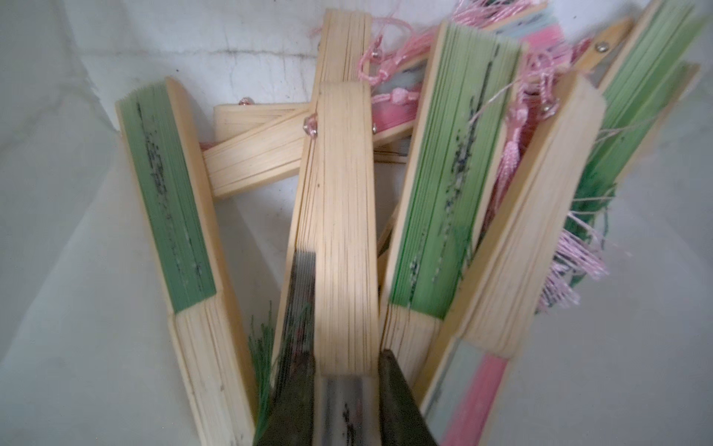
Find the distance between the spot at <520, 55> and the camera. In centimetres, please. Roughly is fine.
About 10cm from the camera.
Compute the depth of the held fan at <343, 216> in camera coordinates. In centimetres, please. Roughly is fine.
Roughly 10cm from the viewpoint.
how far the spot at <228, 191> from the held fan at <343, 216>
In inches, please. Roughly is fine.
roughly 2in
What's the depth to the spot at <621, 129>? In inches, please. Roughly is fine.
I'd say 4in.
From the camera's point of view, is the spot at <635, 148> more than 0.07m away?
yes
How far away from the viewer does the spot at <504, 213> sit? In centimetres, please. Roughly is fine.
About 10cm from the camera.
